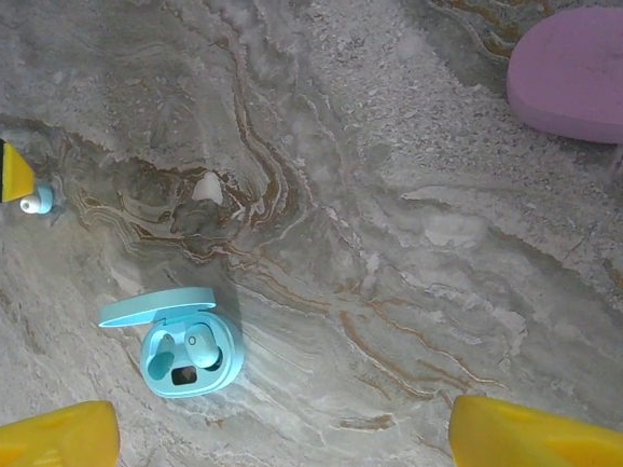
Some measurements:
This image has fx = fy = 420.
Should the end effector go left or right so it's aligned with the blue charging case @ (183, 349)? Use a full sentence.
Compared with the jaws, the blue charging case @ (183, 349) is off to the left.

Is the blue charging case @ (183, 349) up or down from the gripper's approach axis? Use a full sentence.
In the end effector's frame, the vertical direction toward the blue charging case @ (183, 349) is down.

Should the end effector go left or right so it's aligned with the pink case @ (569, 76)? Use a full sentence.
Compared with the jaws, the pink case @ (569, 76) is off to the right.

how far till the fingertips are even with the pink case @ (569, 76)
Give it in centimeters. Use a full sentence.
Along the tool axis, the pink case @ (569, 76) sits beyond the tool tip by 9.2 centimeters.

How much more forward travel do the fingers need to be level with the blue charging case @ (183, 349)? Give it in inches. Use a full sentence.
The forward offset of the blue charging case @ (183, 349) from the gripper's fingertips along the tool axis is 4.1 inches.

